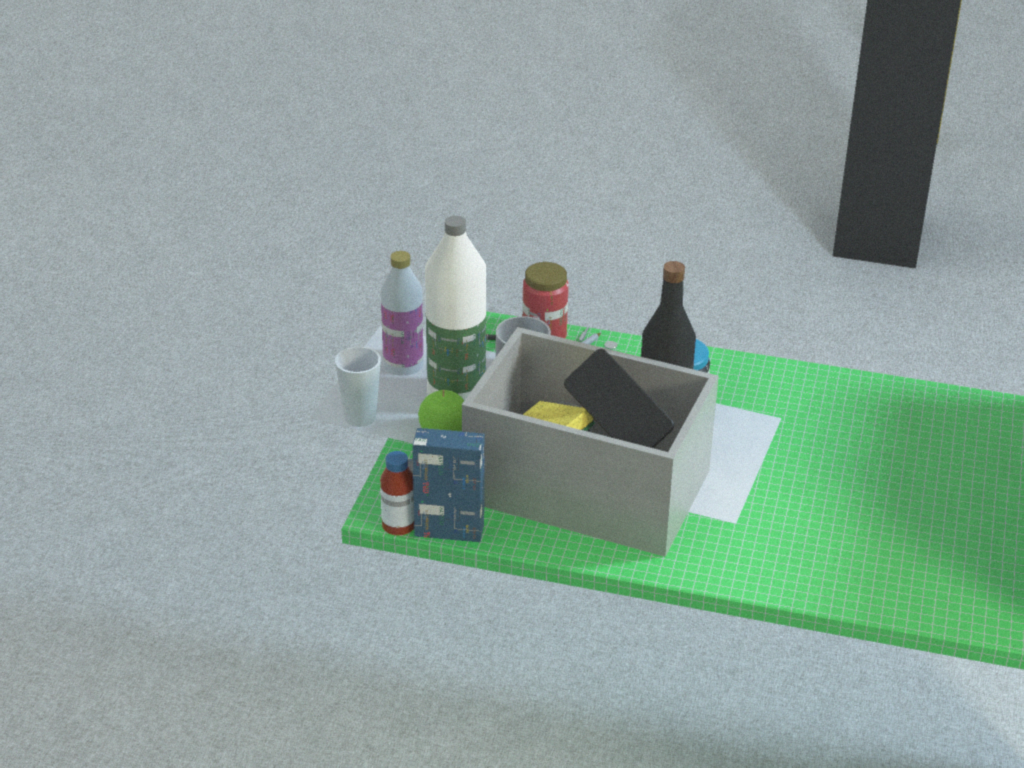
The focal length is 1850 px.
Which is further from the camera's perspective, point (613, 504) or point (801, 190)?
point (801, 190)

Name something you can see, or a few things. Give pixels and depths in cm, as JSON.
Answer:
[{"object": "box", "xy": [448, 484], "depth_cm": 247.9}, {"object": "jar", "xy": [547, 295], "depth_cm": 284.2}]

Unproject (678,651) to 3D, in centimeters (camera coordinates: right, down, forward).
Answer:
(31.7, 50.9, 352.5)

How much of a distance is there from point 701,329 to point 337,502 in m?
1.039

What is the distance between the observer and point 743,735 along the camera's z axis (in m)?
3.354

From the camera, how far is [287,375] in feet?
13.860

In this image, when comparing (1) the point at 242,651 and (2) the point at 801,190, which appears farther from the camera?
(2) the point at 801,190

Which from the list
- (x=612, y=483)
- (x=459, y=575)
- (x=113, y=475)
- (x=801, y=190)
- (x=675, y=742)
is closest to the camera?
(x=612, y=483)

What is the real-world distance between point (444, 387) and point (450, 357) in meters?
0.057

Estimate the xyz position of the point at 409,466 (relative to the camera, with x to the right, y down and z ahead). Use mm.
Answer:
(-145, 117, 2619)

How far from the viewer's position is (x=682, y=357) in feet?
8.506

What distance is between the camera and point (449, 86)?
5.375m

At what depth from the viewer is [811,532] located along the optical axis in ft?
8.395

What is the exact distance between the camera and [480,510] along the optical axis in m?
2.499

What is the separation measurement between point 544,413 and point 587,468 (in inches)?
5.39

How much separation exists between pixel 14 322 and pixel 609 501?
2.314 metres

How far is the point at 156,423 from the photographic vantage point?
4.075m

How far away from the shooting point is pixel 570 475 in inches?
98.35
